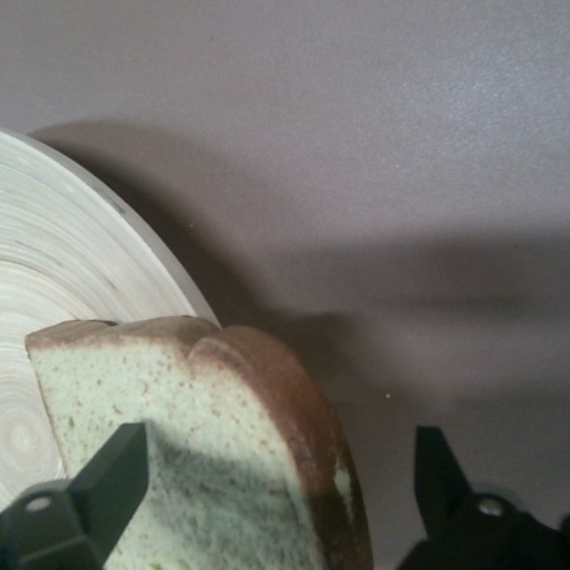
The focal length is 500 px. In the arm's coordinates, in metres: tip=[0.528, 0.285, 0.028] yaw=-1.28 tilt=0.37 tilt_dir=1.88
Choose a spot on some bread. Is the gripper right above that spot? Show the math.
Bread: pixel (254, 489)
Where the gripper would land: (286, 443)
Offset right in the picture ≈ 0.007 m, after correcting for the viewing angle (in raw pixels, the point is left of the landing spot)
Offset up in the picture ≈ 0.004 m
Picture right, in the arm's axes = (cos(yaw), sin(yaw)) = (cos(-1.28), sin(-1.28)) = (0.287, -0.958)
Picture up, in the arm's axes = (-sin(yaw), cos(yaw)) = (0.958, 0.287)
Move = offset right × picture right + offset up × picture up = 0.007 × (0.287, -0.958) + 0.004 × (0.958, 0.287) = (0.006, -0.006) m
New position = tip + move = (0.528, 0.285) + (0.006, -0.006) = (0.534, 0.279) m
Distance to move = √(0.006² + (-0.006)²) = 0.008 m
Lined up (within 0.02 m)? 0.008 < 0.02, so yes
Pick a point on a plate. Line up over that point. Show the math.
Plate: pixel (21, 245)
Where the gripper would land: (286, 443)
Offset right in the picture ≈ -0.128 m
Offset up in the picture ≈ 0.061 m
Picture right, in the arm's axes = (cos(yaw), sin(yaw)) = (cos(-1.28), sin(-1.28)) = (0.287, -0.958)
Picture up, in the arm's axes = (-sin(yaw), cos(yaw)) = (0.958, 0.287)
Move = offset right × picture right + offset up × picture up = -0.128 × (0.287, -0.958) + 0.061 × (0.958, 0.287) = (0.022, 0.140) m
New position = tip + move = (0.528, 0.285) + (0.022, 0.140) = (0.550, 0.425) m
Distance to move = √(0.022² + 0.140²) = 0.142 m
Lined up to begin with (within 0.02 m)? 0.142 ≥ 0.02, so no
